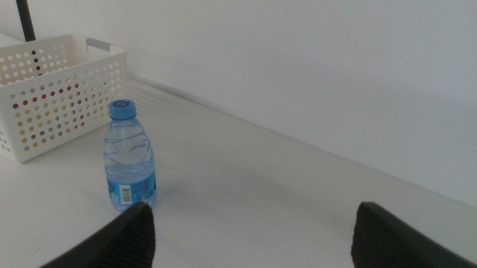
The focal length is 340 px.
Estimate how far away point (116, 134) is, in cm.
42.5
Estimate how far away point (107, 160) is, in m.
0.44
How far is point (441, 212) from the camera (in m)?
0.54
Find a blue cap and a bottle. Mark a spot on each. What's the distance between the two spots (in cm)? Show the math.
Blue cap: at (121, 107), depth ≈ 41.1 cm
Bottle: at (130, 168), depth ≈ 44.0 cm
Offset in the image plane ≈ 7.7 cm
Depth offset = 44.0 − 41.1 = 2.9 cm
Straight-line distance = √(offset in the image plane² + depth offset²) = √(7.7² + 2.9²) = 8.2 cm
